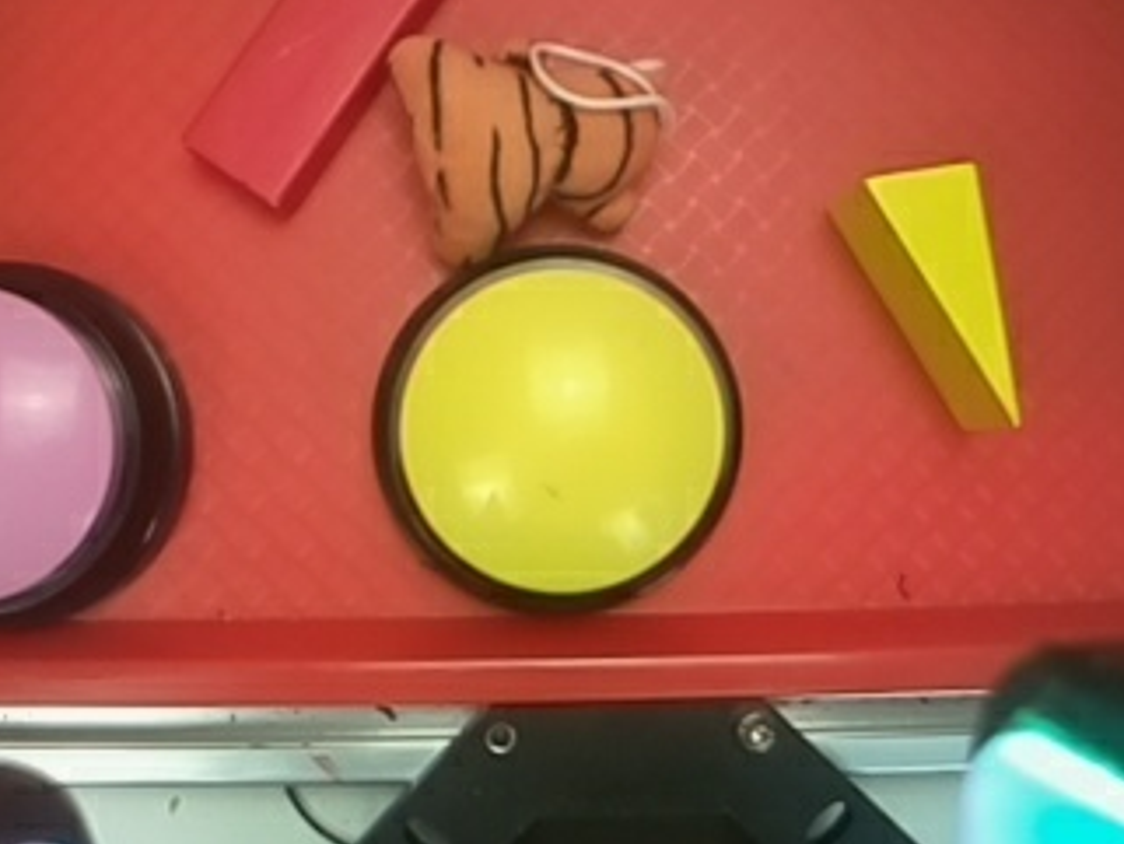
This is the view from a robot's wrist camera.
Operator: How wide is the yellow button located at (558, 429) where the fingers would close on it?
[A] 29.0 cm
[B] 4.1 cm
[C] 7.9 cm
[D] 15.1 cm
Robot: [C]
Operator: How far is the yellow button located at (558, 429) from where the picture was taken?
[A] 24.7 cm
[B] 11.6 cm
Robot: [A]
